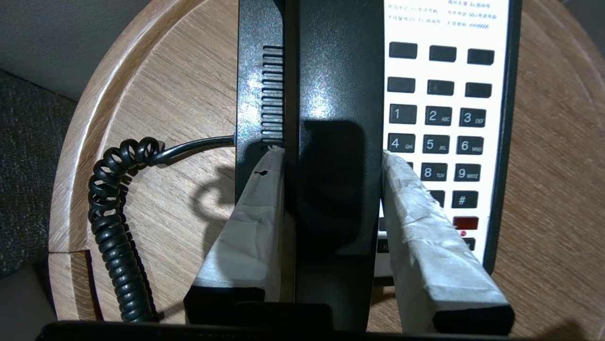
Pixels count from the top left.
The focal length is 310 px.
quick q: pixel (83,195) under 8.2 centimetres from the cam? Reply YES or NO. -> NO
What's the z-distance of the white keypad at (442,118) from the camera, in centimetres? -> roughly 16.3 centimetres
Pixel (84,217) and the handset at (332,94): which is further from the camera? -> pixel (84,217)
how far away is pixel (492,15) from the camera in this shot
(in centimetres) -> roughly 16.1 centimetres
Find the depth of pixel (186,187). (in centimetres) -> roughly 19.4 centimetres
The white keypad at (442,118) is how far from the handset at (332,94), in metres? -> roughly 0.096 metres
